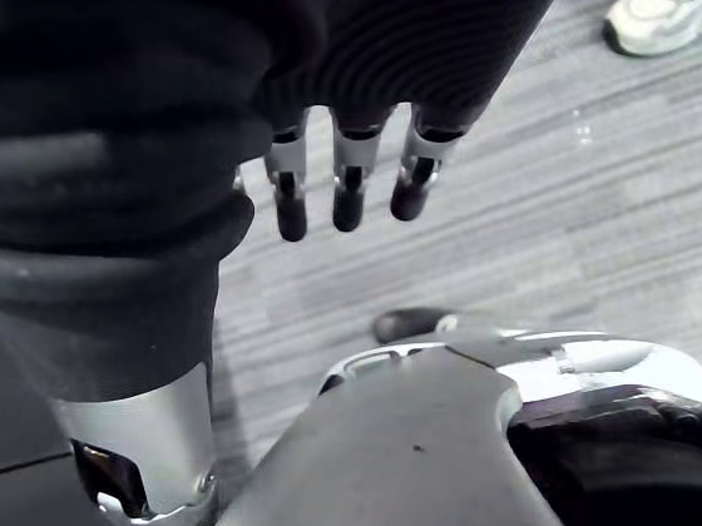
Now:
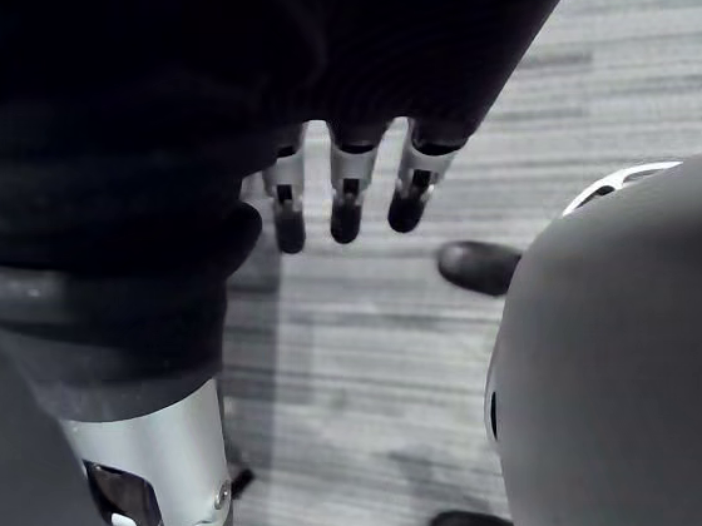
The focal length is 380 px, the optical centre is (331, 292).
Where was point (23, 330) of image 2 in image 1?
on the gripper
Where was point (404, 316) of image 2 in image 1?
hidden
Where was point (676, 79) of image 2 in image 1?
[500, 138]
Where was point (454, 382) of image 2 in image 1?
hidden
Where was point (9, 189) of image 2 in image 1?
on the gripper
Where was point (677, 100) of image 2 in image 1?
[508, 153]
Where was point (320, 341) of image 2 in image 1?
hidden
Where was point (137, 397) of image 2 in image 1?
on the gripper
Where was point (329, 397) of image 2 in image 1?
hidden
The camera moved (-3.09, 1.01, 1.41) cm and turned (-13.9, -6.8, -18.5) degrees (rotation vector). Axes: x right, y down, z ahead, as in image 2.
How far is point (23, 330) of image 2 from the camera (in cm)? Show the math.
In image 1: it moves with the camera, so can't triangulate
Depth by eye ≈ 5.4 cm
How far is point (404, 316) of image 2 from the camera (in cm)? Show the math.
In image 1: hidden, so can't triangulate
Depth by eye ≈ 58.3 cm
